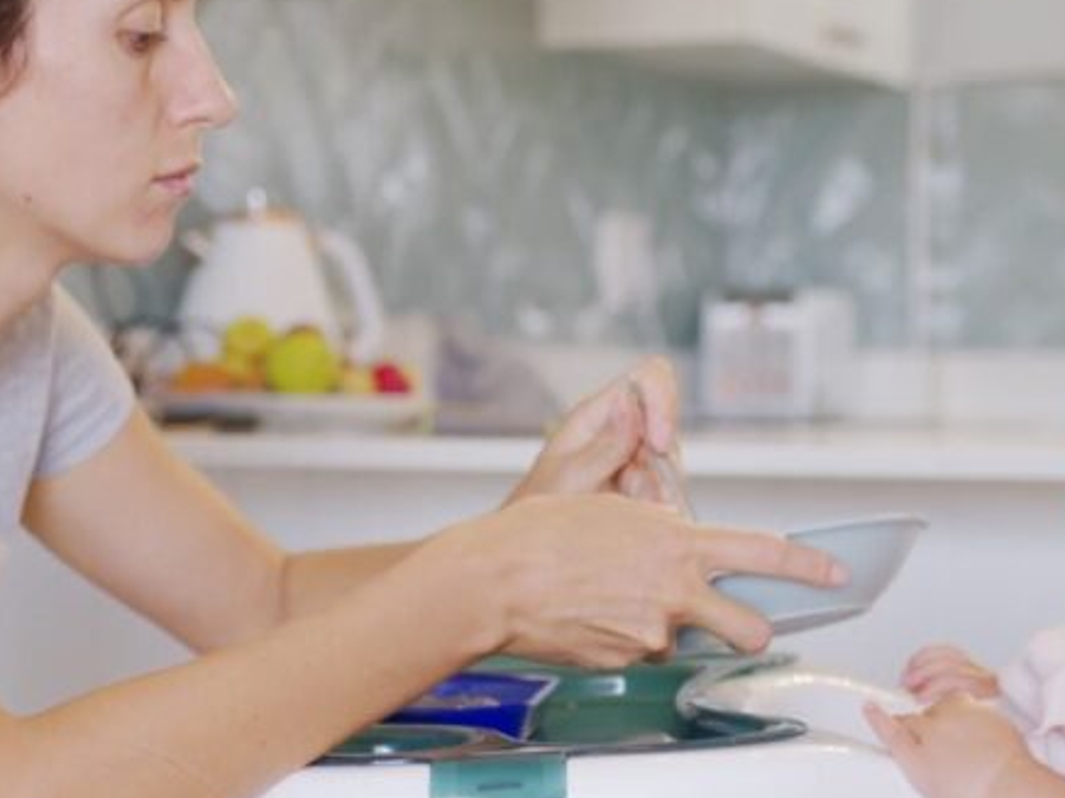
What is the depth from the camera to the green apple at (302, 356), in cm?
250.6
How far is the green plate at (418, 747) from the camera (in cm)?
117.3
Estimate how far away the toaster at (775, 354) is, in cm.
395.9
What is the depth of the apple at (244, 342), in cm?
254.9
